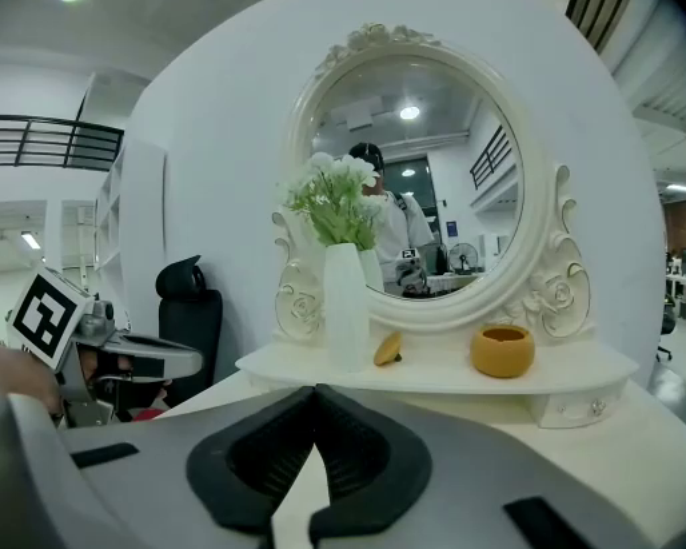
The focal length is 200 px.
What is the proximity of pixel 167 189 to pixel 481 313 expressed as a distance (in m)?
1.45

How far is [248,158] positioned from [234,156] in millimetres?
88

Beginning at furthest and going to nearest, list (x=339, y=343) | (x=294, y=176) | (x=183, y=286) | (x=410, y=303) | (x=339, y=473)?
1. (x=183, y=286)
2. (x=410, y=303)
3. (x=339, y=343)
4. (x=294, y=176)
5. (x=339, y=473)

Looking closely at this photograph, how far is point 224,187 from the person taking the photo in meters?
0.63

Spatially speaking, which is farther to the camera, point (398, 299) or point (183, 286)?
point (183, 286)

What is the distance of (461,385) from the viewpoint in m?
0.24

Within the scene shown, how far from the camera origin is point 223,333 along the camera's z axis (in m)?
0.69

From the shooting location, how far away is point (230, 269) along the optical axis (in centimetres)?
64.4

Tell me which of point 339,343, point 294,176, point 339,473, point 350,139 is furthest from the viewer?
point 350,139

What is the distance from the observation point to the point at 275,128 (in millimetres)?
524

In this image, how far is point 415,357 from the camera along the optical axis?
13.42 inches

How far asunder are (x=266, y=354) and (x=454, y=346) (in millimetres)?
383

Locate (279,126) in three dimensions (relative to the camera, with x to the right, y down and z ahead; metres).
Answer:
(-0.179, -0.450, 0.516)

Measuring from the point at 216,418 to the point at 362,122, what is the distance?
1.827 ft

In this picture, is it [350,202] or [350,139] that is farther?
[350,139]

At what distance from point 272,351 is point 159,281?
69.9cm

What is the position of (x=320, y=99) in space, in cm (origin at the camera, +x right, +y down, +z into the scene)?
(-4.2, -42.3, 40.2)

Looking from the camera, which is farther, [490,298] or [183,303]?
[183,303]

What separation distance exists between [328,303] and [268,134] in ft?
1.88

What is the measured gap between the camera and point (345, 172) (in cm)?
30.0

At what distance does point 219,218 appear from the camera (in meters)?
0.65

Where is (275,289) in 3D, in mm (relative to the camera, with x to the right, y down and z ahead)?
(-196, 42, 563)

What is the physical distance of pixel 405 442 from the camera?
0.173ft
